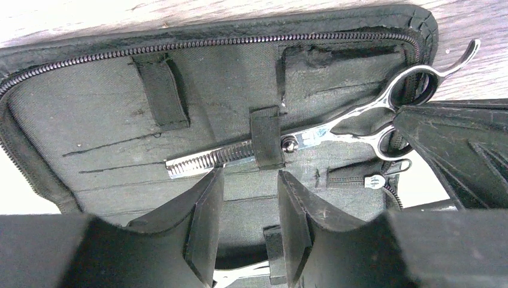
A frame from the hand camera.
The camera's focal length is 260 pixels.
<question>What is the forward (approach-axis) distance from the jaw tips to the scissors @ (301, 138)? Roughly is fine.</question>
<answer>Roughly 13 mm.</answer>
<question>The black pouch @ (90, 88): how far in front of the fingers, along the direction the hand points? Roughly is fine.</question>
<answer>Roughly 14 mm.</answer>
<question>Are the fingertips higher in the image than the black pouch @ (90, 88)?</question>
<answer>No.</answer>
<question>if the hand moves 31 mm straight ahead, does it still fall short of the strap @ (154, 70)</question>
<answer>No.</answer>
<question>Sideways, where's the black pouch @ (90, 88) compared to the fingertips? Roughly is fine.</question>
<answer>Left 72 mm.</answer>
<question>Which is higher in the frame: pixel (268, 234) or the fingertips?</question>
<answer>The fingertips.</answer>
